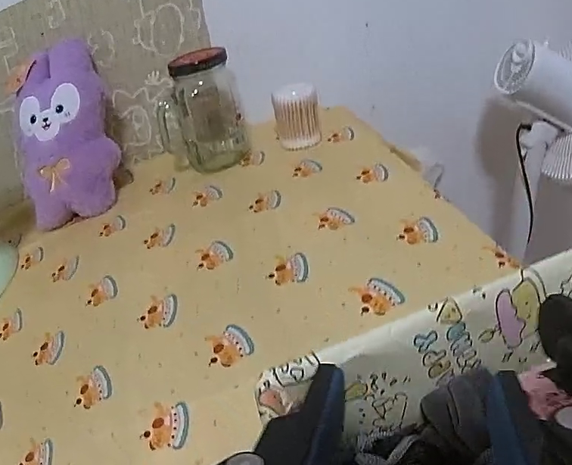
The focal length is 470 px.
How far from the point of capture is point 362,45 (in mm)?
655

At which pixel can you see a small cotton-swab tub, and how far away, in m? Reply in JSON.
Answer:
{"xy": [296, 117], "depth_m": 0.566}

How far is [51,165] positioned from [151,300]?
0.247 meters

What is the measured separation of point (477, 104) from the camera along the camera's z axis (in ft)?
2.491

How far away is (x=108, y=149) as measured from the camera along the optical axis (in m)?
0.548

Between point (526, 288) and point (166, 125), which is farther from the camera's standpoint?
point (166, 125)

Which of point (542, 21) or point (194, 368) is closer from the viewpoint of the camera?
point (194, 368)

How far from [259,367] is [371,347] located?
0.478 ft

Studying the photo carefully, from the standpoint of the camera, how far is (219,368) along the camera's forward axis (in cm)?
32.3

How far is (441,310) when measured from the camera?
0.631 ft

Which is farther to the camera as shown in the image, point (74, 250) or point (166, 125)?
point (166, 125)

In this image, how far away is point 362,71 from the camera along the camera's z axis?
0.679 m

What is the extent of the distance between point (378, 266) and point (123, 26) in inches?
18.35

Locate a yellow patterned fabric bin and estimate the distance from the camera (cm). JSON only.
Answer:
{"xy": [467, 328], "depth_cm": 19.9}

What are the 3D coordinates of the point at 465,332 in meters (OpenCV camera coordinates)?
(0.082, 0.047, 0.200)

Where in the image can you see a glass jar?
(206,120)

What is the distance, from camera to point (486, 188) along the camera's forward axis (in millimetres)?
867

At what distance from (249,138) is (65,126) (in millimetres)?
256

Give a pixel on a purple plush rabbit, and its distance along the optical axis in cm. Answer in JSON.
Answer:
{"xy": [62, 131], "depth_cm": 51.1}

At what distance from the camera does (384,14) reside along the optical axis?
63.6 centimetres

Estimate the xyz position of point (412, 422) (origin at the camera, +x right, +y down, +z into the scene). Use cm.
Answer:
(6.1, 9.7, 21.7)
